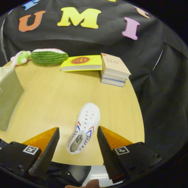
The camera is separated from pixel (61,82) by 45.6 cm.
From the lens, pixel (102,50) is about 67.3 cm away.
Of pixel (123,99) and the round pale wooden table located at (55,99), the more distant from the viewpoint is pixel (123,99).
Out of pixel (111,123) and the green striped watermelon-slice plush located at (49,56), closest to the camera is pixel (111,123).
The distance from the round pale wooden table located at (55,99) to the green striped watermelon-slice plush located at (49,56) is 35.5 cm.
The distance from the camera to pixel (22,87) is 31.3 cm.
